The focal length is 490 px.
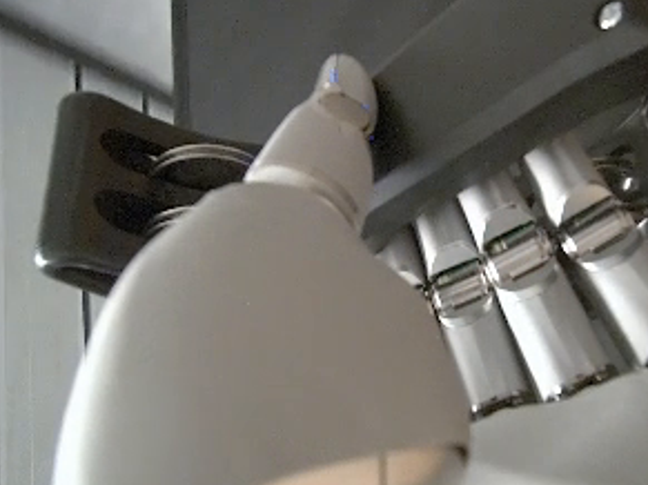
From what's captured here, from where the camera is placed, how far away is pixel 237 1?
82.5cm

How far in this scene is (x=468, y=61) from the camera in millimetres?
100

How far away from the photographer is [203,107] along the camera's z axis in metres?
0.826

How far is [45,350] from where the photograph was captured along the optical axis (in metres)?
1.301

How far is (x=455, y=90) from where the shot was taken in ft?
0.332

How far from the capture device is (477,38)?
9.9 cm

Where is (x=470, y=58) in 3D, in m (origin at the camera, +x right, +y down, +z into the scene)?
(0.030, -0.034, 0.100)

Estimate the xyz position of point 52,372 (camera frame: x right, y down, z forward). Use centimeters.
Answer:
(-60.5, 28.3, 129.5)

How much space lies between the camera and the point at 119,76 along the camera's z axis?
1.627 meters

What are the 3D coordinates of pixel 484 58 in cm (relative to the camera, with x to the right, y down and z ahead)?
(3.2, -3.4, 9.7)

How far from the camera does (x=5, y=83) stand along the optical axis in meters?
1.407

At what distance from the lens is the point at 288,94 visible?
717mm
